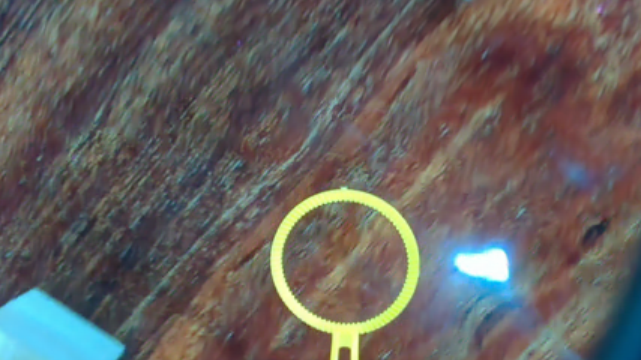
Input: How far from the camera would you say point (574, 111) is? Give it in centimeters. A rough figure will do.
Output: Approximately 37 cm.
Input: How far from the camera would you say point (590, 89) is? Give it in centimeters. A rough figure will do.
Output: Approximately 36 cm.
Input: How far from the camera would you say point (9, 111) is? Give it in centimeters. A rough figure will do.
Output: Approximately 37 cm.
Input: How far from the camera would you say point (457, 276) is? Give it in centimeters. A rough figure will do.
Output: Approximately 38 cm.
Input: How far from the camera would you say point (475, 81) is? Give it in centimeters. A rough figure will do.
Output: Approximately 36 cm.
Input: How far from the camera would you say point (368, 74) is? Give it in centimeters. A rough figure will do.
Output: Approximately 37 cm.
